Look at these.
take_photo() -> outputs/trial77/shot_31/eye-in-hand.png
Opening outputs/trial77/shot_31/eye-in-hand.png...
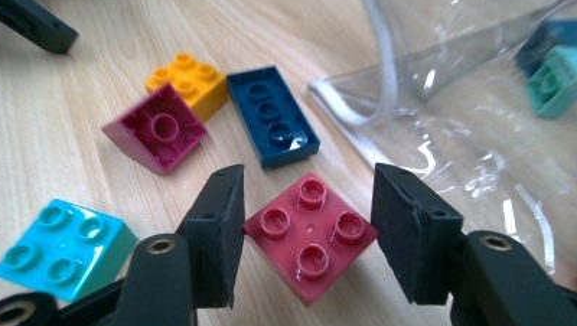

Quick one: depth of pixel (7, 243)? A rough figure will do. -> Roughly 130 millimeters.
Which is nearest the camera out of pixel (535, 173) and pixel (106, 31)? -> Pixel (535, 173) sits closer.
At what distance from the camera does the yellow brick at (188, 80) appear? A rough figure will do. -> Around 162 millimeters.
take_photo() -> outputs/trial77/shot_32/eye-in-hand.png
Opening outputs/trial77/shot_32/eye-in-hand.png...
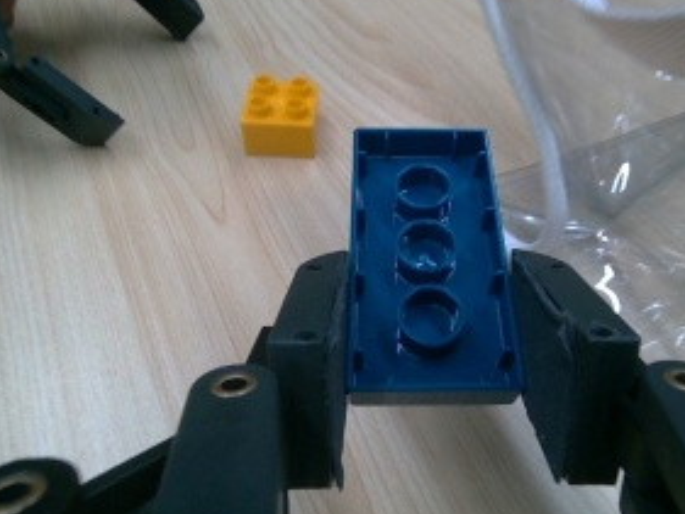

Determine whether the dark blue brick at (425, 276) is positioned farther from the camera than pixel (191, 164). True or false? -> False.
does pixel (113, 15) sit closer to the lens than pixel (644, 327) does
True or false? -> False.
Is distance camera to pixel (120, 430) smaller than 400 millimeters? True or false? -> True.
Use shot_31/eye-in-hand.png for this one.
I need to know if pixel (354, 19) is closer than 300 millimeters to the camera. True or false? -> True.
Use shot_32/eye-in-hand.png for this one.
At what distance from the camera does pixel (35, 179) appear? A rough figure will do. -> It's 235 millimeters away.
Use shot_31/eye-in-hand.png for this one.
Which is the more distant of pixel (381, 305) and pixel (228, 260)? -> The farther one is pixel (381, 305).
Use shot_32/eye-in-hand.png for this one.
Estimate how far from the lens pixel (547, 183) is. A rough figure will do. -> I'd say 167 millimeters.
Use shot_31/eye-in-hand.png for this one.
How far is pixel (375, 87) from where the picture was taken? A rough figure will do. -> Approximately 203 millimeters.
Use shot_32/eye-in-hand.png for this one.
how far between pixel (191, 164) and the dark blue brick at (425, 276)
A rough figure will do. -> 174 millimeters
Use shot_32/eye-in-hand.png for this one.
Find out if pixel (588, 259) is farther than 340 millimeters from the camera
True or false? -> False.
